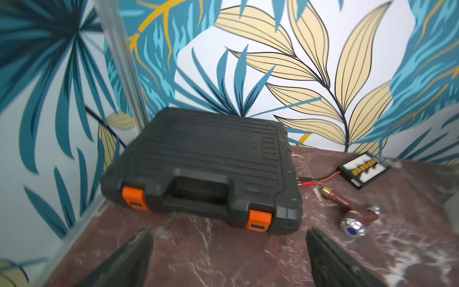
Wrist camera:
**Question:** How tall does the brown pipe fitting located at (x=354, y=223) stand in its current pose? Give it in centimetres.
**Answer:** 3.9 cm.

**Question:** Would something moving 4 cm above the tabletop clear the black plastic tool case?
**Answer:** No.

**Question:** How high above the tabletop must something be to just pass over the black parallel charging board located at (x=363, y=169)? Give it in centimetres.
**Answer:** 2.1 cm.

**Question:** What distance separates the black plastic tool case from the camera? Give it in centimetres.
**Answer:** 31.7 cm.

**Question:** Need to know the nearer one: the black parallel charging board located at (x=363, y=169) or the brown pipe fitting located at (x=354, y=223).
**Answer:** The brown pipe fitting.

